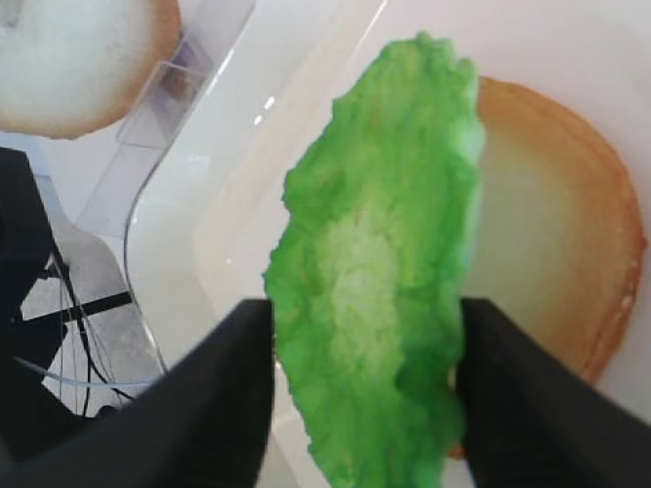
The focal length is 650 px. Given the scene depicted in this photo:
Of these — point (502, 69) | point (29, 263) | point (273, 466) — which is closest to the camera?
point (502, 69)

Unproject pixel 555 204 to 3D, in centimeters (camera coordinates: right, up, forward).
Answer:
(5.6, 1.0, 15.5)

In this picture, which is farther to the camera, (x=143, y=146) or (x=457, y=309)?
(x=143, y=146)

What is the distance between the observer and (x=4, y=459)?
1.310ft

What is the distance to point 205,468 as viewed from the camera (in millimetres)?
79

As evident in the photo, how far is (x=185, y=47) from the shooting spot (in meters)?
0.293

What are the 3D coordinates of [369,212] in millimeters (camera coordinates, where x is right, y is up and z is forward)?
(8, 6, 124)

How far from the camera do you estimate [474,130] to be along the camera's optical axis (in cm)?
11.5

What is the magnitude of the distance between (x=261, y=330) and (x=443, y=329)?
3.2 centimetres

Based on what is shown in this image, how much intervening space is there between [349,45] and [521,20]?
0.069 m

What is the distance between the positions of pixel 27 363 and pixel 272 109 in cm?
28.9

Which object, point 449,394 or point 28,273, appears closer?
point 449,394

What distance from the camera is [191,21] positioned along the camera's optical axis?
29.9cm

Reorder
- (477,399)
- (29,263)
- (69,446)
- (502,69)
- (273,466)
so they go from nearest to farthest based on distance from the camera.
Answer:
(69,446) < (477,399) < (502,69) < (273,466) < (29,263)

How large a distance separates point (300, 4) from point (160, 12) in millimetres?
75

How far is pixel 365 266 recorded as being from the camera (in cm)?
12.3

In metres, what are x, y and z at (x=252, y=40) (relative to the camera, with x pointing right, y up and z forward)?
(-0.027, 0.075, 0.239)

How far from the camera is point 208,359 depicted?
3.75 inches

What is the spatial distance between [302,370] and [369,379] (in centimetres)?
1.7

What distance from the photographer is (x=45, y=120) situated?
0.284 m

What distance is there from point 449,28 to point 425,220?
111 millimetres

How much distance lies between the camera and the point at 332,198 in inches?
5.16

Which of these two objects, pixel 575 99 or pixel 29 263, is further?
pixel 29 263
